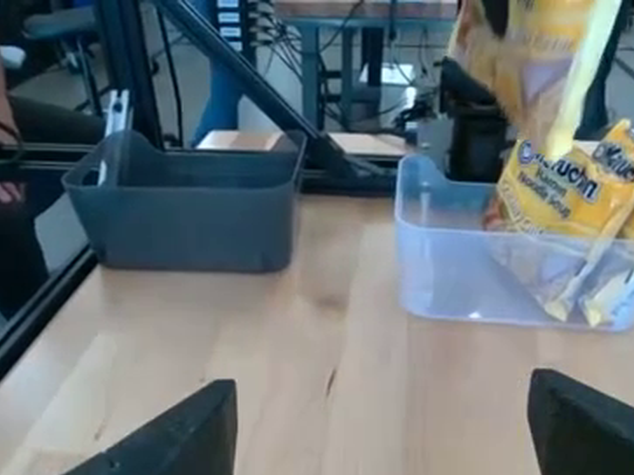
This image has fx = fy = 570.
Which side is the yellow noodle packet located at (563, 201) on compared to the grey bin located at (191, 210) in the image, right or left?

right

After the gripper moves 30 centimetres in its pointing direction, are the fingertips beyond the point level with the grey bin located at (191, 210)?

Nope

